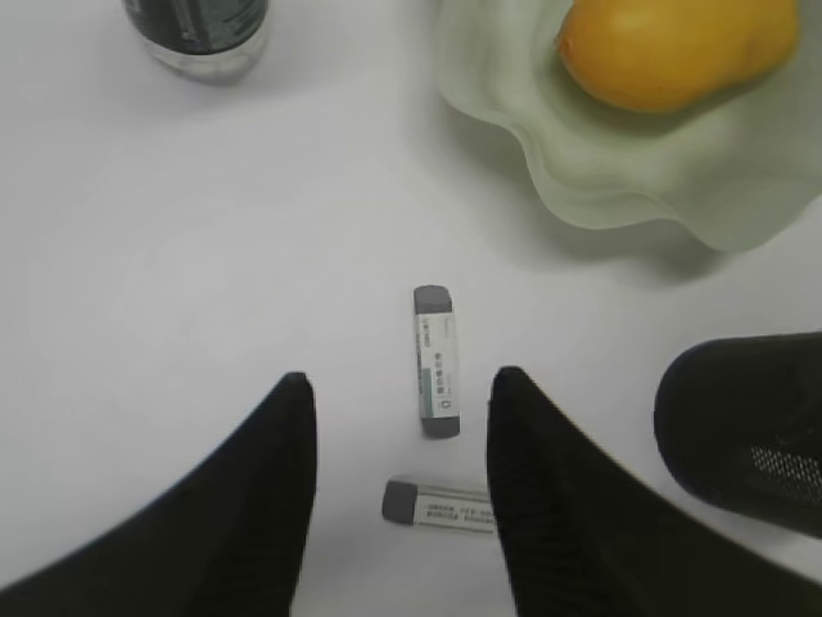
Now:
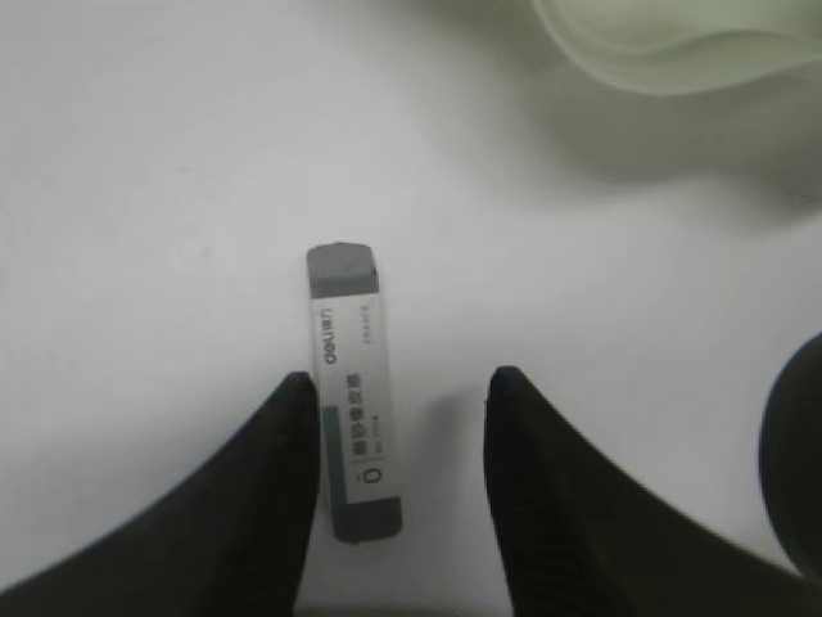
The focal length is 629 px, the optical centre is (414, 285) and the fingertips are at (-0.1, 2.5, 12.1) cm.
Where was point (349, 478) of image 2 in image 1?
[434, 404]
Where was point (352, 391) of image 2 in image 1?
[437, 361]
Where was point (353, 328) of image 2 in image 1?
[439, 329]
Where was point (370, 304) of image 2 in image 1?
[448, 318]
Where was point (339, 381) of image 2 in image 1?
[431, 356]
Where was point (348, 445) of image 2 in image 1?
[434, 388]
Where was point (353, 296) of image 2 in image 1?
[439, 313]
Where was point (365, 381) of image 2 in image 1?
[444, 357]
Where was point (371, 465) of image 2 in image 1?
[445, 399]
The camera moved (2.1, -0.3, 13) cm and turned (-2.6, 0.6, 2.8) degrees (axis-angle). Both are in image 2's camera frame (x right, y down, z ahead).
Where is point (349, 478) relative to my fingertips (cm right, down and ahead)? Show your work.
In image 1: (434, 404)
Lens distortion: small
Corrected for the turn = (434, 404) rotated by (2.6, -0.6, -2.8) degrees = (432, 374)
Disparity in y = 374 − 478 = -104 px
Pixels from centre = 374 − 285 = 89 px
Depth = (focal length × move down − pixels from centre × move ahead) ÷ disparity = (629 × (-0.3) − 89 × 13) ÷ (-104) = (-188.7 − 1157) ÷ (-104) = -1345.7 ÷ (-104) = 12.9 cm
Right of the camera = (x − centre x) × depth ÷ focal length = (349 − 414) × 12.9 ÷ 629 = -1.3 cm
Down from the camera = (y − centre y) × depth ÷ focal length = (478 − 285) × 12.9 ÷ 629 = 4.0 cm
From the fingertips = (right, down, depth) − fingertips = (-1.3, 4.0, 12.9) − (-0.1, 2.5, 12.1) = (-1.2, 1.5, 0.8) cm
If I closed now, would that point be between the fingertips? maybe
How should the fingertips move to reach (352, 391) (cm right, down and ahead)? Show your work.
In image 1: (437, 361)
Lens distortion: small
Corrected for the turn = (437, 361) rotated by (2.6, -0.6, -2.8) degrees = (433, 331)
Disparity in x = 433 − 352 = 81 px
Pixels from centre = 433 − 414 = 19 px
Depth = (focal length × move right − pixels from centre × move ahead) ÷ disparity = (629 × 2.1 − 19 × 13) ÷ 81 = (1320.9 − 247) ÷ 81 = 1073.9 ÷ 81 = 13.3 cm
Right of the camera = (x − centre x) × depth ÷ focal length = (352 − 414) × 13.3 ÷ 629 = -1.3 cm
Down from the camera = (y − centre y) × depth ÷ focal length = (391 − 285) × 13.3 ÷ 629 = 2.2 cm
From the fingertips = (right, down, depth) − fingertips = (-1.3, 2.2, 13.3) − (-0.1, 2.5, 12.1) = (-1.2, -0.3, 1.2) cm
If I closed now, would that point be between the fingertips? maybe
